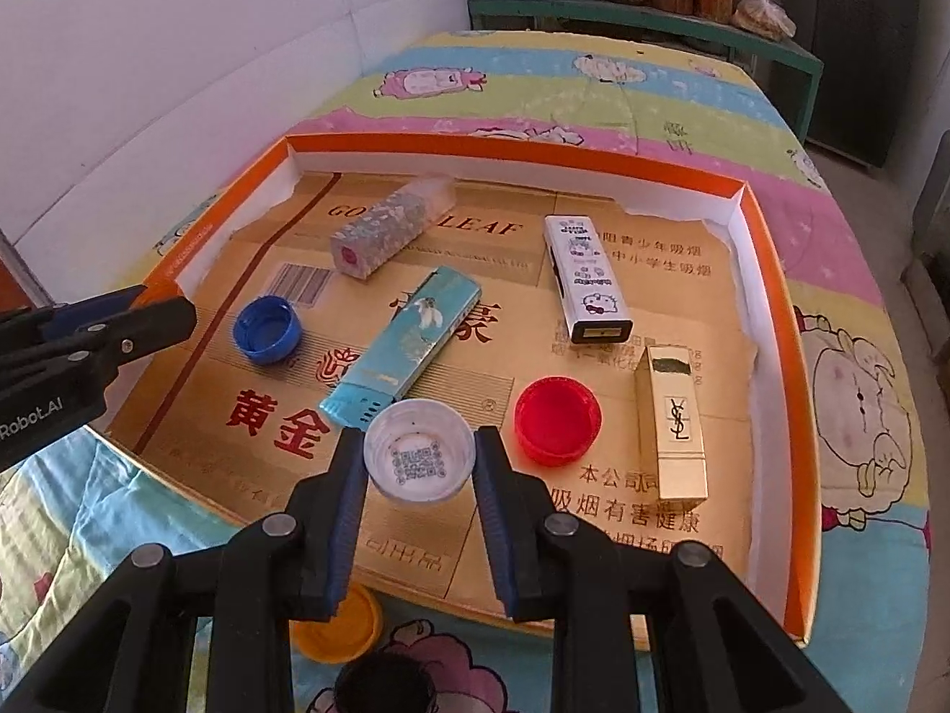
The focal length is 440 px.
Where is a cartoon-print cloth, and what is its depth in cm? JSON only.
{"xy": [76, 507], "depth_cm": 15.2}
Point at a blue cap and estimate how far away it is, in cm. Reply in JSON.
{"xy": [268, 331], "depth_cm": 19.2}
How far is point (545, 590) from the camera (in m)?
0.066
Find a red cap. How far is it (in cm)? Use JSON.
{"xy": [556, 412], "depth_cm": 15.1}
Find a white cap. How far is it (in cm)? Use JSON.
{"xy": [416, 445], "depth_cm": 11.8}
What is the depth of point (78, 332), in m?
0.117
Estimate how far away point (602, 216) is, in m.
0.228
